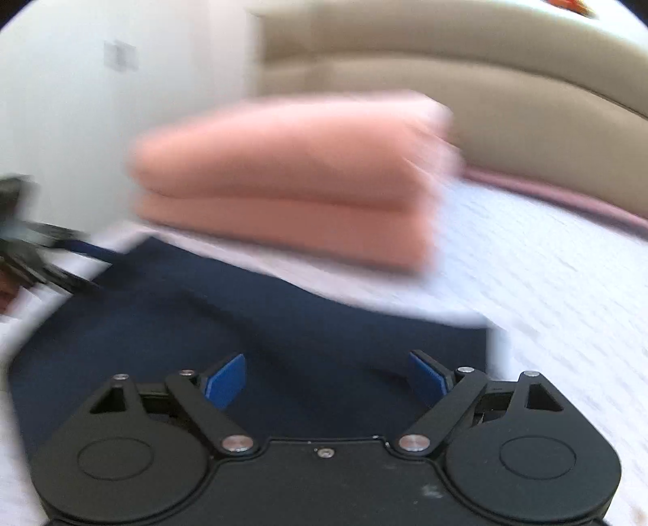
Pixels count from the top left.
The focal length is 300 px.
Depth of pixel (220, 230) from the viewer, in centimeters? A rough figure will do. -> About 47 cm
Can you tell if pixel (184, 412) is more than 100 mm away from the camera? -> No
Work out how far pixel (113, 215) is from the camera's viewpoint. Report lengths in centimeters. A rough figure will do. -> About 104 cm
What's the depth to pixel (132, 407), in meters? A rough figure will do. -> About 0.06 m
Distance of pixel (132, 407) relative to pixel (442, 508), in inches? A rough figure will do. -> About 3 in
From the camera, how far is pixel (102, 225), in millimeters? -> About 1001 mm
